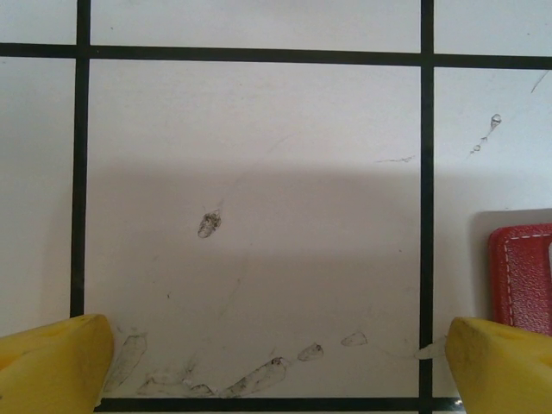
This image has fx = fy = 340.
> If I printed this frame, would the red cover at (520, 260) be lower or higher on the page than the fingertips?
higher
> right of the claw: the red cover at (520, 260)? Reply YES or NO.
YES
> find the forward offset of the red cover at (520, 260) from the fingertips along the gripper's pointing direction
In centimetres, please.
1.0 centimetres
